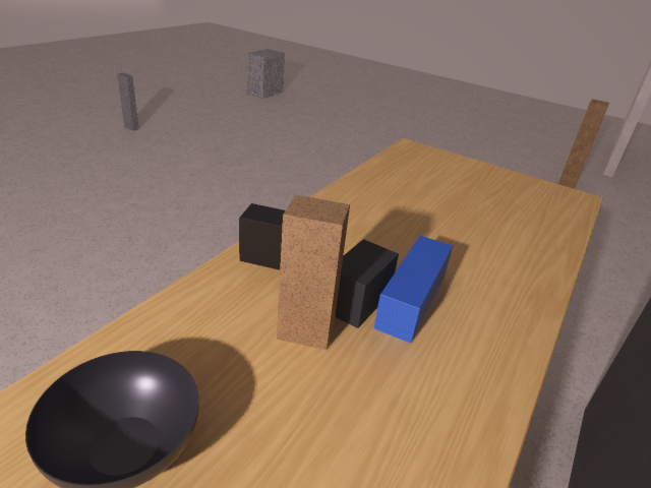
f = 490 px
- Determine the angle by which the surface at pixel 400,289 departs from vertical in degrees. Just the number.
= 90
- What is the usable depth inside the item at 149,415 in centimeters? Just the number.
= 6.0
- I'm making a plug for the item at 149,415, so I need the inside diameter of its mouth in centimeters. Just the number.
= 16.2
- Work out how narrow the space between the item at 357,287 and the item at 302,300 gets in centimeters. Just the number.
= 1.4
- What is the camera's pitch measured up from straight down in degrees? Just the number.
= 57
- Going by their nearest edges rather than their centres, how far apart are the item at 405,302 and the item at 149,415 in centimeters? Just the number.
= 28.2
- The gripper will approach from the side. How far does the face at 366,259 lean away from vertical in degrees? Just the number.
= 90
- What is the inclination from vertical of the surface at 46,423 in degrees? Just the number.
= 28
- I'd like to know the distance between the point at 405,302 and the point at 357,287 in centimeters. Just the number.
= 7.0
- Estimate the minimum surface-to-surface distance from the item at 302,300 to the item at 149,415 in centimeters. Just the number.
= 15.3
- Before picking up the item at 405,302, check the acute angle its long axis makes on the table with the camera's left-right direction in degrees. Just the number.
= 64
